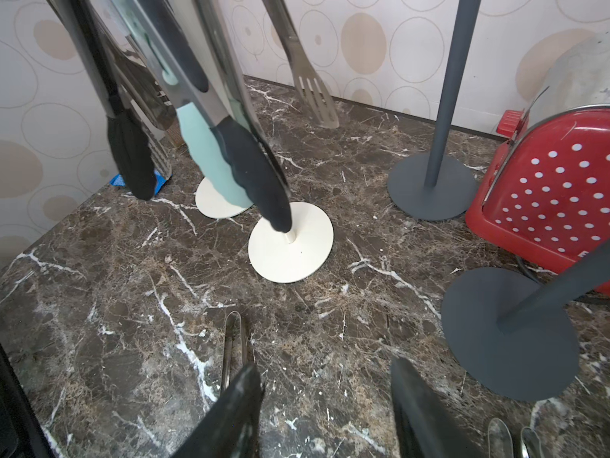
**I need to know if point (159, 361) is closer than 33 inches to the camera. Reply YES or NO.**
YES

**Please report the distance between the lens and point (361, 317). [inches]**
12.9

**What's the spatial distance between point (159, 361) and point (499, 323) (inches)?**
17.0

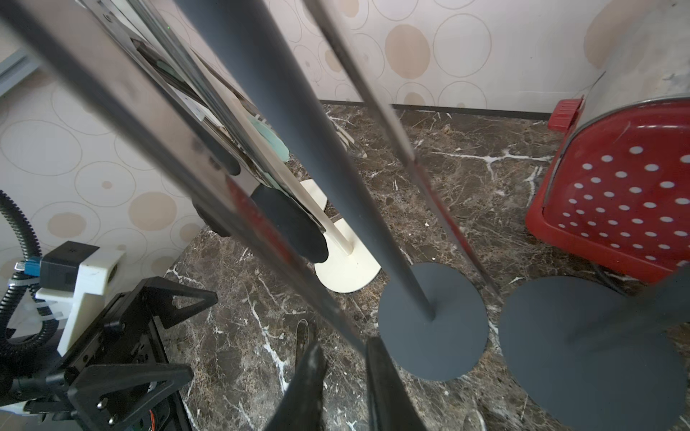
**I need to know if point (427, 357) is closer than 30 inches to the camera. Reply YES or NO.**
YES

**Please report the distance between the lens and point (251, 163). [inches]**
7.7

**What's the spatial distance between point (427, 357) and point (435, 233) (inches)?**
6.5

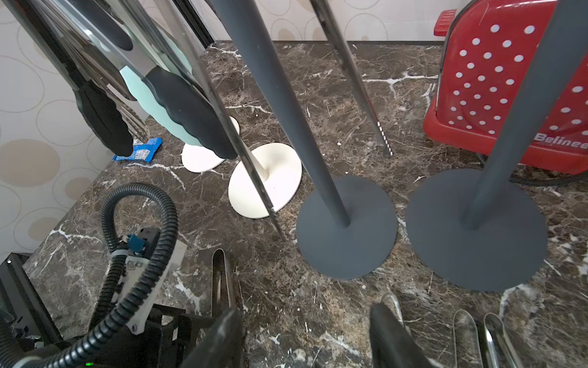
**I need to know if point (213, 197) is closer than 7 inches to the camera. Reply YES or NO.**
NO

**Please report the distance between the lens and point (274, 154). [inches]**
17.9

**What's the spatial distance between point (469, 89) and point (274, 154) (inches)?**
11.8

